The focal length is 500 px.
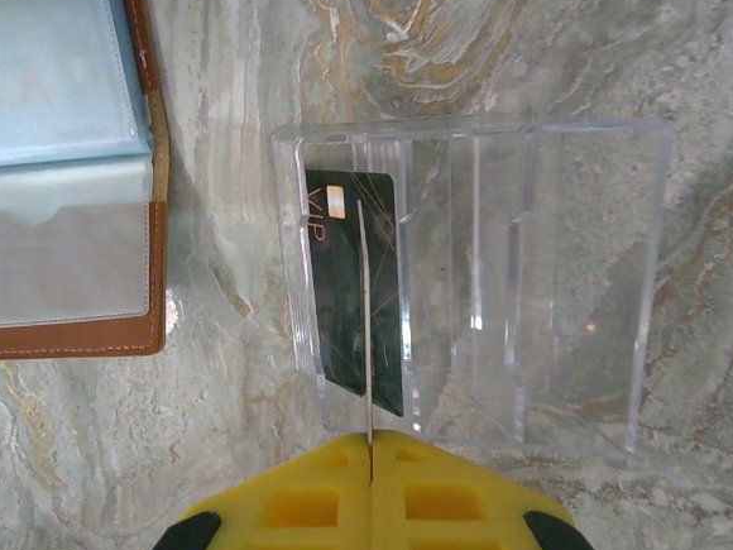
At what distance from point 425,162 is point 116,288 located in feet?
0.41

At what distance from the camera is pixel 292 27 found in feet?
0.58

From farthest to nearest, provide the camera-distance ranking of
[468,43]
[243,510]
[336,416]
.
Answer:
[336,416], [468,43], [243,510]

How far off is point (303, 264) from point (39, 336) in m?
0.10

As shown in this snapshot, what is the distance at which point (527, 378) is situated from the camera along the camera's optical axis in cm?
21.8

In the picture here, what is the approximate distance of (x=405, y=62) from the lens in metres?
0.18

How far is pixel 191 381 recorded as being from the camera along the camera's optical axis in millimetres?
225

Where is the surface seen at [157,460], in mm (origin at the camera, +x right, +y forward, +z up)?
(-102, 240, -91)

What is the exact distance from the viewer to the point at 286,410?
0.749 ft

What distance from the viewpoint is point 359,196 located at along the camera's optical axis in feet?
0.53

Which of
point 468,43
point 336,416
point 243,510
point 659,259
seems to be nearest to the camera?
point 243,510

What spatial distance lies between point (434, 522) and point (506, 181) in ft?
0.50

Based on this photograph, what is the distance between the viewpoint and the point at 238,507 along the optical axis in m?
0.07

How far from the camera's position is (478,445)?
23.0 cm

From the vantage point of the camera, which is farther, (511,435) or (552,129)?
(511,435)

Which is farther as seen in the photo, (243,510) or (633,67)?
(633,67)

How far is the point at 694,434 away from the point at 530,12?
19.5 centimetres

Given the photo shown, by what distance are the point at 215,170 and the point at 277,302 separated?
6.0cm

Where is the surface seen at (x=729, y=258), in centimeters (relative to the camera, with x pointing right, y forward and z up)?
(14.6, 19.8, 0.7)

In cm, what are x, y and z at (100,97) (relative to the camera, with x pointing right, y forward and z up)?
(-9.5, 17.2, 6.3)

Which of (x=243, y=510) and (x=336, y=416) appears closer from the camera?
(x=243, y=510)

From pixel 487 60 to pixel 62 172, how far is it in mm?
165

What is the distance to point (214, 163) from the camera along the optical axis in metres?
0.19
